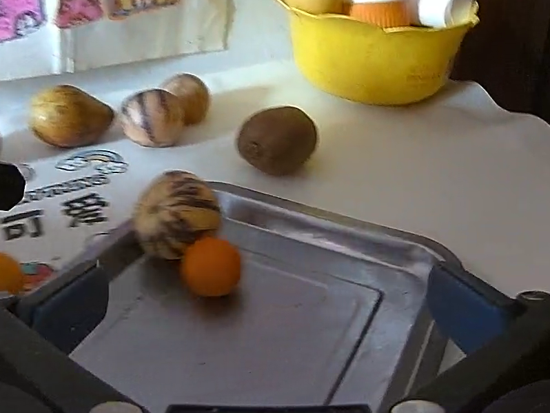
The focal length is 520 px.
Input: To grasp the striped melon @ (176,209), what opening width is needed (metres)? Format: JSON
Output: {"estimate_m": 0.050}
Input: The orange @ (214,263) — depth (metres)? Format: JSON
Output: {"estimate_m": 0.268}
Input: When you look at this photo, can you tell me which of the two, the yellow bowl or the metal tray, is positioned farther away from the camera that took it? Format: JSON
Output: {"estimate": "yellow bowl"}
Input: Ignore everything else; how wide is the orange @ (214,263) (metres)? Format: JSON
Output: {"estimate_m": 0.033}
Input: What's the depth to the striped melon @ (176,209) (metres)? Format: JSON
Output: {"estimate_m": 0.279}
